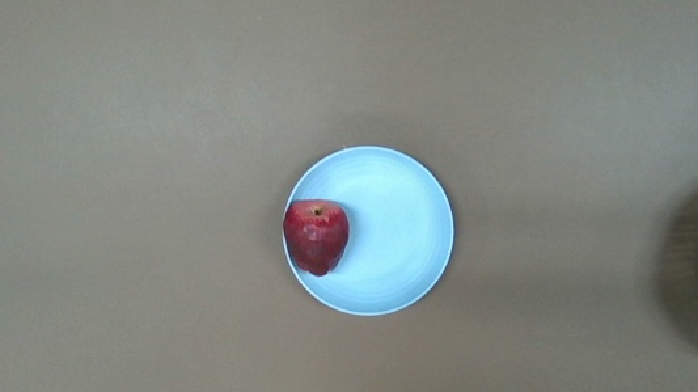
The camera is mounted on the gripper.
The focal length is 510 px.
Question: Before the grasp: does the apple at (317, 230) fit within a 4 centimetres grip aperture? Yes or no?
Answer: No

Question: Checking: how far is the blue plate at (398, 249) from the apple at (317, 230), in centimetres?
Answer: Approximately 11 centimetres.

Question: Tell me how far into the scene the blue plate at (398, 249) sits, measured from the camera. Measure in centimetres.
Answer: Approximately 61 centimetres.

